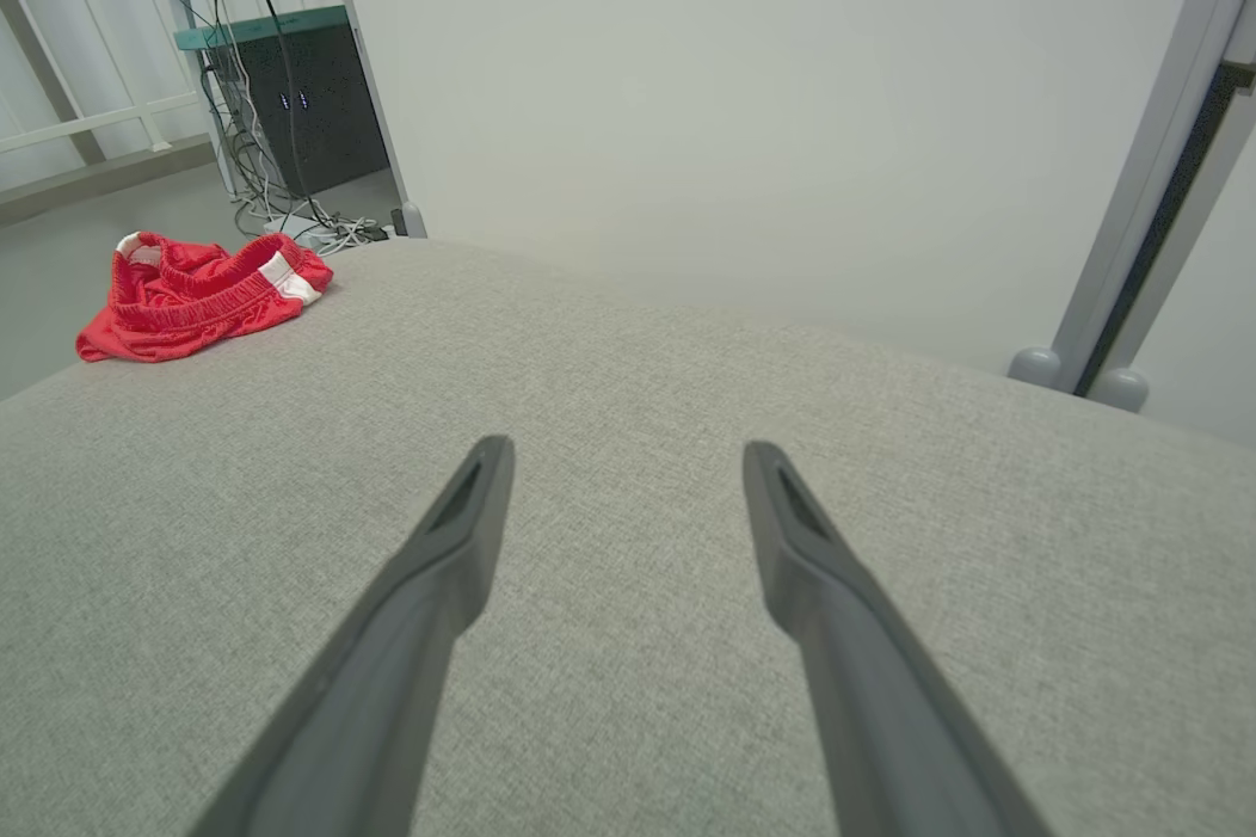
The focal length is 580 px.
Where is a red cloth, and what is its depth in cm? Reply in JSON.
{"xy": [152, 330], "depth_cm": 39.0}
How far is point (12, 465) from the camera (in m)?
0.30
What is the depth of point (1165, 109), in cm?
40.2
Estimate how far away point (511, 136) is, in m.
0.80
